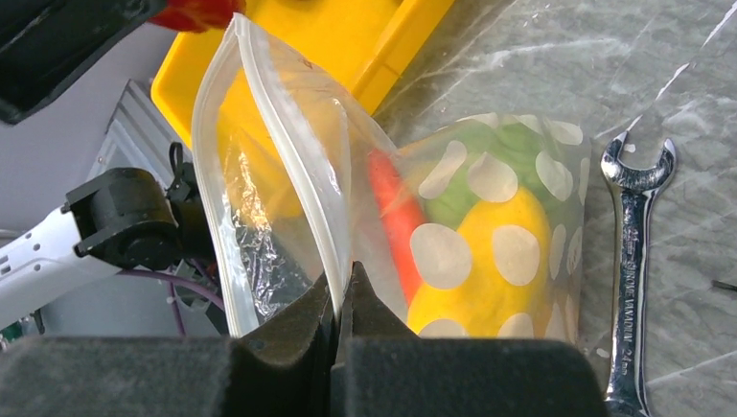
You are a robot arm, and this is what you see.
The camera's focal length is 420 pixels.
Looking at this photo, what's the depth of the spot at (702, 49), in mm?
272 mm.
Any idea how far the spot at (716, 368) is from the spot at (691, 106), in mm?
165 mm.
I'm trying to tell which is farther from the camera, the spot at (114, 316) or the spot at (671, 290).
The spot at (114, 316).
Relative to the spot at (716, 368), how far back does the spot at (463, 60) sit, in mm?
98 mm.
Work out how far the spot at (702, 49) is from the spot at (662, 92). Give it in mm.
33 mm.
Camera distance of the spot at (691, 106), in mm?
272 mm.
How far away from the viewer does the spot at (662, 92) sit, in mm?
281 mm.
